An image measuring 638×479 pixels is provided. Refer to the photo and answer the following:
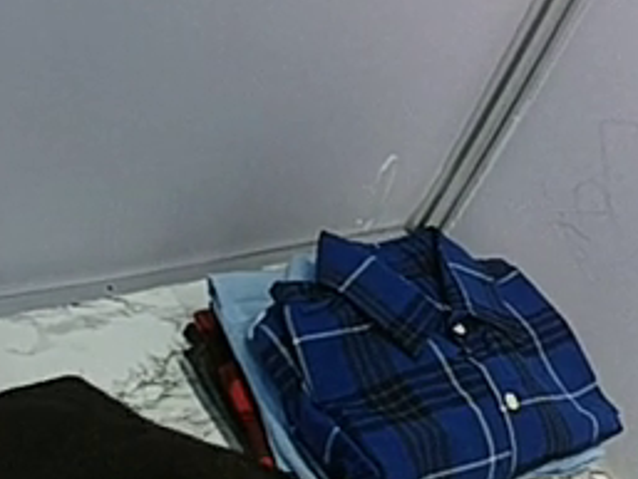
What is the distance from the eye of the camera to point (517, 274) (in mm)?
731

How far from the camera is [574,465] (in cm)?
64.6

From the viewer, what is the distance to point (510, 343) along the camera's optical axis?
646 millimetres

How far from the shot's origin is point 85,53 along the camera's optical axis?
1.717 ft

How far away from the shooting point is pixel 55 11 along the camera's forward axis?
0.486 meters

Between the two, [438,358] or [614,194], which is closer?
[438,358]

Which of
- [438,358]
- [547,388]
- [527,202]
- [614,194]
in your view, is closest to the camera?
[438,358]

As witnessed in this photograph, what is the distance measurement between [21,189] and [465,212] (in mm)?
515

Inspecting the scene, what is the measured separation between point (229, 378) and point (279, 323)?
0.069 meters

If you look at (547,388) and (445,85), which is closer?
(547,388)

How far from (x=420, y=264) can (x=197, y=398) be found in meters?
0.210

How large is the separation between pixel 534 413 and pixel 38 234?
0.398 meters

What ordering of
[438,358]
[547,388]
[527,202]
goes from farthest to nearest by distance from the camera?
1. [527,202]
2. [547,388]
3. [438,358]

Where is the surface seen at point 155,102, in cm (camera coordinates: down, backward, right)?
(-9.9, -59.4, -11.9)

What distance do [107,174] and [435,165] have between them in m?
0.392

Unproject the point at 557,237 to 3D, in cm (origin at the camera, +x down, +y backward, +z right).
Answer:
(-0.1, -83.5, 24.4)

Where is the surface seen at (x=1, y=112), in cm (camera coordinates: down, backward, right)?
(-8.3, -51.8, -20.8)

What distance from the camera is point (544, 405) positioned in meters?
0.611

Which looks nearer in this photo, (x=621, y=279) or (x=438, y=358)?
(x=438, y=358)

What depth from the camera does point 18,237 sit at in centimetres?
60.6

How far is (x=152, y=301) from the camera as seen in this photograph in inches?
27.36

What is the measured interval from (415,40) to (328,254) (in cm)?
21.7

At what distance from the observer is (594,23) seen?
0.763 metres
